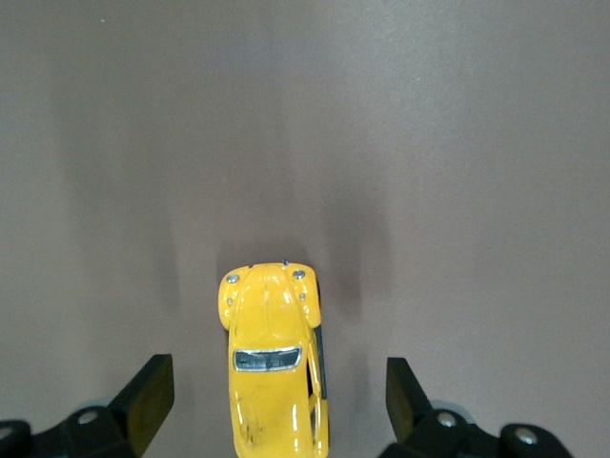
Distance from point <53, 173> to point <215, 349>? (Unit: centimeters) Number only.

12.6

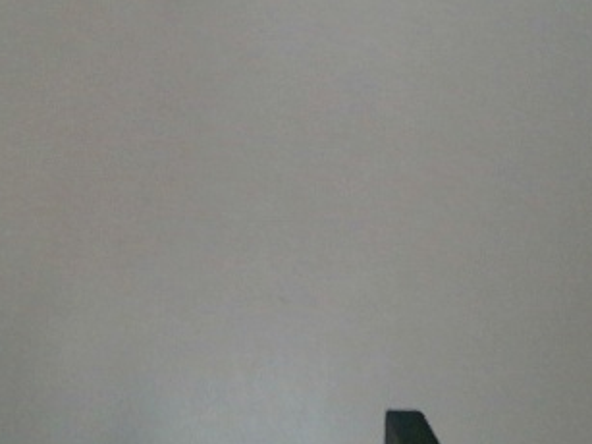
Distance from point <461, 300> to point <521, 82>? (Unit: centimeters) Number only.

12.0

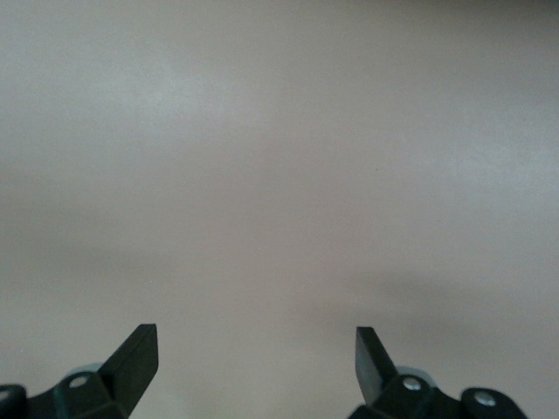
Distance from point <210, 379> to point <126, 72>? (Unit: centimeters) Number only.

52.8

